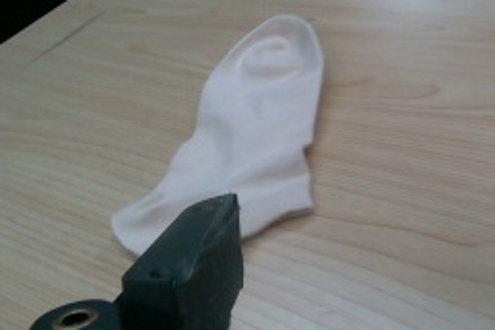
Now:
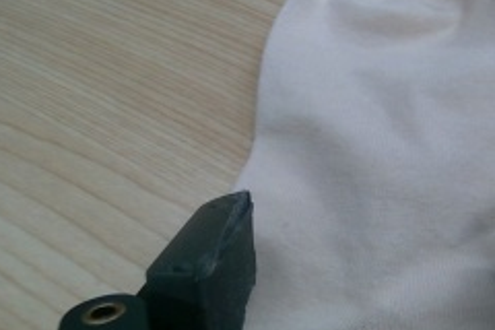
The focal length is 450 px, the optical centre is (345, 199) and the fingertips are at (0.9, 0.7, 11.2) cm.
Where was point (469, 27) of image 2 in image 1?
[306, 68]
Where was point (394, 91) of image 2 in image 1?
[263, 100]
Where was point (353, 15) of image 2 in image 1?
[250, 70]
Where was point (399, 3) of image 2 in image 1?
[274, 61]
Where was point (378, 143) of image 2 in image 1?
[248, 122]
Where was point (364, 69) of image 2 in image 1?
[250, 93]
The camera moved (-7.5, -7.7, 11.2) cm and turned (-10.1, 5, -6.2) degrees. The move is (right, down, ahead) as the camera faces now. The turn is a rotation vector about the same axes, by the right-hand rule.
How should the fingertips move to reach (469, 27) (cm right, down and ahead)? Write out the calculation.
Match in image 1: (306, 68)
Lens distortion: small
Without the rotation = (306, 68) rotated by (10.1, -5, 6.2) degrees = (282, -32)
Shift in x = 282 - 469 = -187 px
Pixels from centre = 282 - 345 = -63 px
Depth = (focal length × move right - pixels from centre × move ahead) / shift = (450 × (-7.5) - (-63) × 11.2) / (-187) = (-3375 - (-705.6)) / (-187) = -2669.4 / (-187) = 14.3 cm
Right of the camera = (x - centre x) × depth / focal length = (469 - 345) × 14.3 / 450 = 3.9 cm
Down from the camera = (y - centre y) × depth / focal length = (27 - 199) × 14.3 / 450 = -5.5 cm
Offset = (right, down, depth) - fingertips = (3.9, -5.5, 14.3) - (0.9, 0.7, 11.2) = (3.0, -6.2, 3.1) cm
Between the fingers? no
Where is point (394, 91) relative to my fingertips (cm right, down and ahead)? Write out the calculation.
Match in image 1: (263, 100)
Lens distortion: small
Without the rotation = (263, 100) rotated by (10.1, -5, 6.2) degrees = (232, -2)
Shift in x = 232 - 394 = -162 px
Pixels from centre = 232 - 345 = -113 px
Depth = (focal length × move right - pixels from centre × move ahead) / shift = (450 × (-7.5) - (-113) × 11.2) / (-162) = (-3375 - (-1265.6)) / (-162) = -2109.4 / (-162) = 13.0 cm
Right of the camera = (x - centre x) × depth / focal length = (394 - 345) × 13.0 / 450 = 1.4 cm
Down from the camera = (y - centre y) × depth / focal length = (91 - 199) × 13.0 / 450 = -3.1 cm
Offset = (right, down, depth) - fingertips = (1.4, -3.1, 13.0) - (0.9, 0.7, 11.2) = (0.5, -3.8, 1.8) cm
Between the fingers? no
